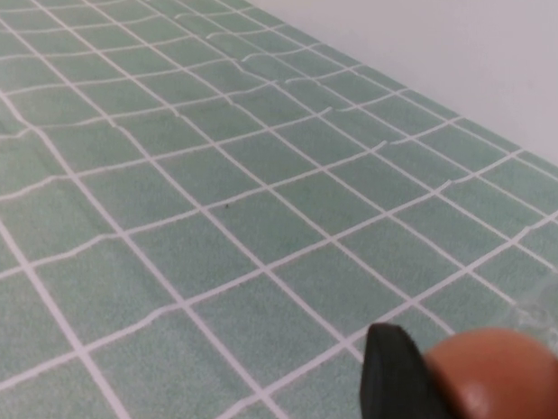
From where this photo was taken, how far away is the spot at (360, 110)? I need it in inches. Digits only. 14.1
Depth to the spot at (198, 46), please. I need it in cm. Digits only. 40.2
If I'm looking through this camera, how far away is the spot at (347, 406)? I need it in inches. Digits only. 7.0
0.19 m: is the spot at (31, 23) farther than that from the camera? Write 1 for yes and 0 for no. 1
